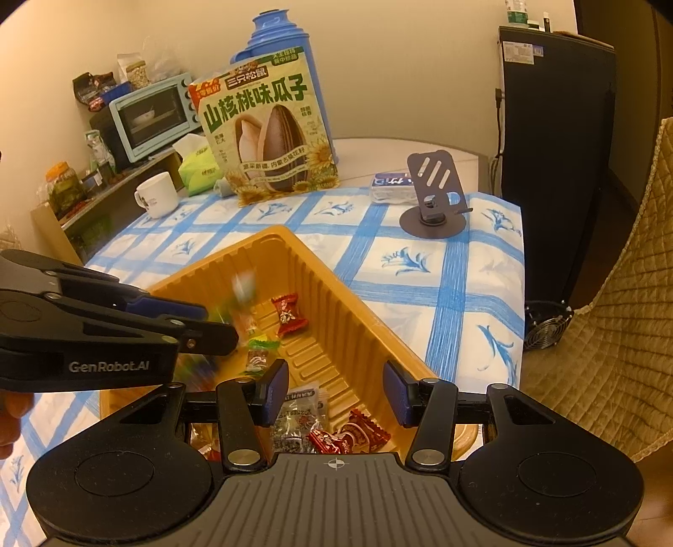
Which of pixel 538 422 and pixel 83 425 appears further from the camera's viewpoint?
pixel 83 425

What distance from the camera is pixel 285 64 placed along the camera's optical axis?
1.251ft

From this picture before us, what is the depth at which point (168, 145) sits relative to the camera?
1.159 meters

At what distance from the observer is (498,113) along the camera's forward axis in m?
0.642

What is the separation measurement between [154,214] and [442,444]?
72.5cm

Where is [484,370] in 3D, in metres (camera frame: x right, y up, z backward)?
(0.119, -0.063, -0.227)

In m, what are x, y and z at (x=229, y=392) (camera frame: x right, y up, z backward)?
(-0.031, -0.029, -0.084)

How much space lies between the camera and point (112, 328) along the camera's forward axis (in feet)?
0.308

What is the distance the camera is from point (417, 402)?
93 mm

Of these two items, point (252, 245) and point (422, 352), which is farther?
point (252, 245)

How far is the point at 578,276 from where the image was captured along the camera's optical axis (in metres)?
0.736

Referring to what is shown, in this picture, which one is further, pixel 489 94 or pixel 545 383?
pixel 489 94

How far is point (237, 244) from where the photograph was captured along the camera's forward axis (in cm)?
31.3

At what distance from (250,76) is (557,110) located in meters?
0.667

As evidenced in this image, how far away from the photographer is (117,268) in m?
0.485

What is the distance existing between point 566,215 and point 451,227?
1.829ft

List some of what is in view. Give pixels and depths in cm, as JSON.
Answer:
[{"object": "dark red candy", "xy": [357, 433], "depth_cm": 19.6}, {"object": "white mug", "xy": [155, 195], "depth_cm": 58.3}, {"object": "orange plastic tray", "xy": [319, 269], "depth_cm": 25.6}, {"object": "blue flask", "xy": [277, 42], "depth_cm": 42.9}]

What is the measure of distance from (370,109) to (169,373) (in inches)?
45.19
